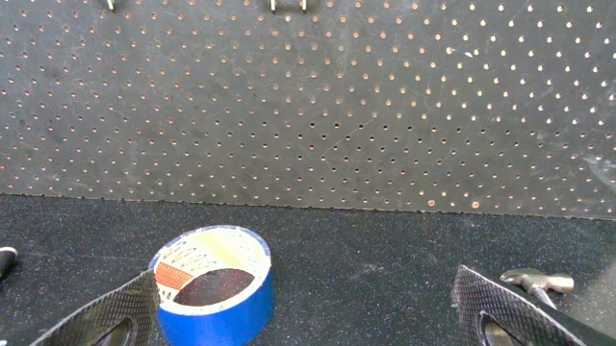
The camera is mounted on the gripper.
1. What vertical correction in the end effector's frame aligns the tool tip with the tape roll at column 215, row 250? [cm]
You'd move 12.0 cm down.
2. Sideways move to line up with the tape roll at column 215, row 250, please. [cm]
Just about 8.5 cm to the left.
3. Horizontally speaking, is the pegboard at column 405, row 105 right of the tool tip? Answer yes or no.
Yes
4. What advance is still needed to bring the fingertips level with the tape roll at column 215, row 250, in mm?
Roughly 143 mm ahead of the tips.
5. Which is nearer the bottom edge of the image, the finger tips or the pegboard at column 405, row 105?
The finger tips are nearer the bottom of the image than the pegboard at column 405, row 105.
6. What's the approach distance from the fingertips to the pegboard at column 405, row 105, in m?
Looks like 0.247 m.
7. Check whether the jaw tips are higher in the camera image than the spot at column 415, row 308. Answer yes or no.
Yes.
